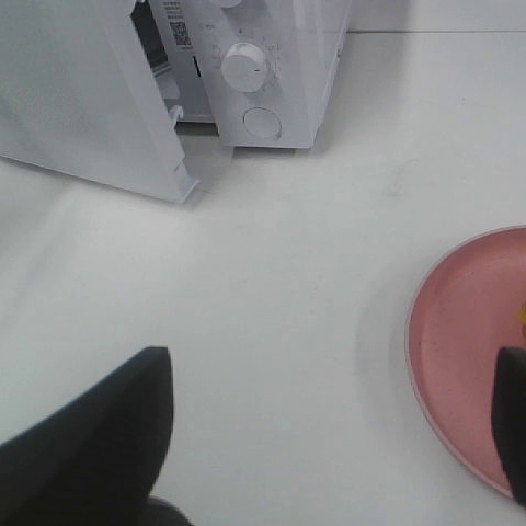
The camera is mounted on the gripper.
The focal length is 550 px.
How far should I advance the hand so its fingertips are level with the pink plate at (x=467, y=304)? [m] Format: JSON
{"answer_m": 0.254}
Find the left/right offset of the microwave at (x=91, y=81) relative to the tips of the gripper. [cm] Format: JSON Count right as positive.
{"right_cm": -17.1}
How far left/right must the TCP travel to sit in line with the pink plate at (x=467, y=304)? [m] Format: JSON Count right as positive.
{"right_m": 0.102}
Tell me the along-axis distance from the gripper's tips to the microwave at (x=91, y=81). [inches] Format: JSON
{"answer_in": 12.6}
